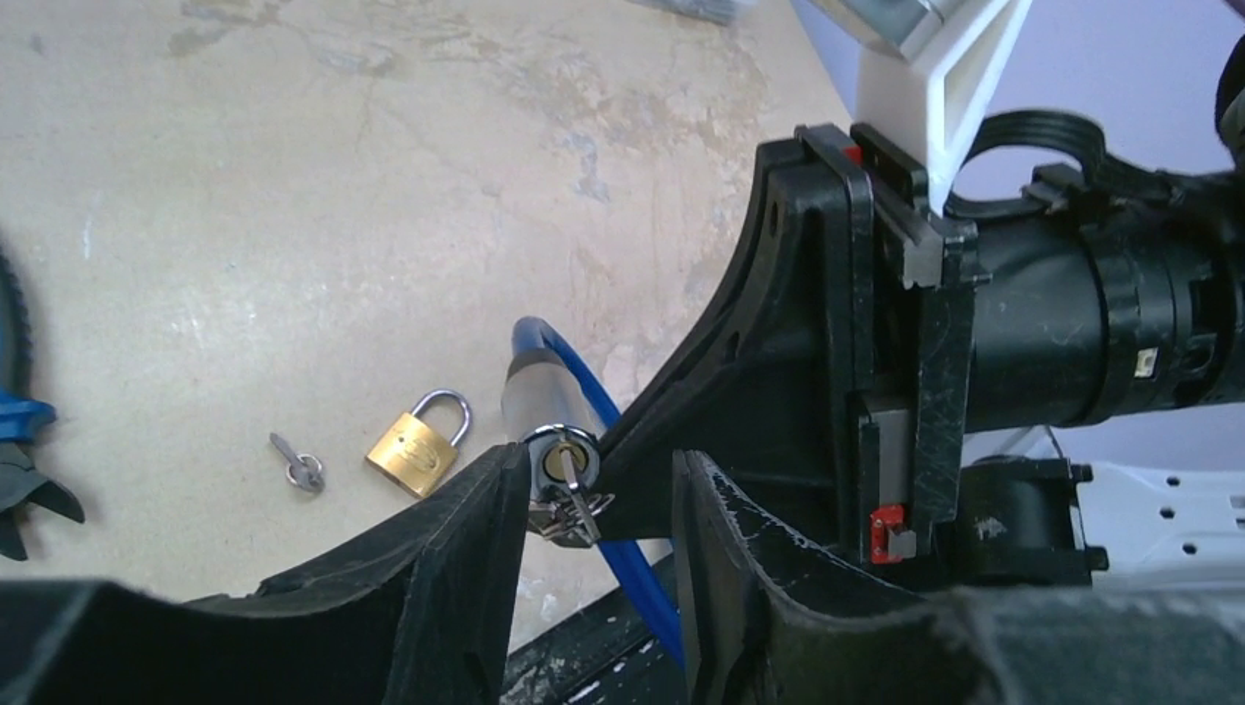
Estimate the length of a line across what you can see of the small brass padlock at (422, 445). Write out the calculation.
Actual span ≈ 6.1 cm
Edges: (394, 481), (463, 397)
Apparent span = sqrt((463 - 394)^2 + (481 - 397)^2) = 109 px
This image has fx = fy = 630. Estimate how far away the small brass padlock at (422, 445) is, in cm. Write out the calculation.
Depth = focal length * actual span / apparent span = 630 * 6.1 / 109 = 35.3 cm
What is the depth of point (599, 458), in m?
0.168
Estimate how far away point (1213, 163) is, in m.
0.481
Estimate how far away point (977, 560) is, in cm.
35.8
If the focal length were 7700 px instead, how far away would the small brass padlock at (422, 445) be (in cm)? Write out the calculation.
Depth = focal length * actual span / apparent span = 7700 * 6.1 / 109 = 430.9 cm
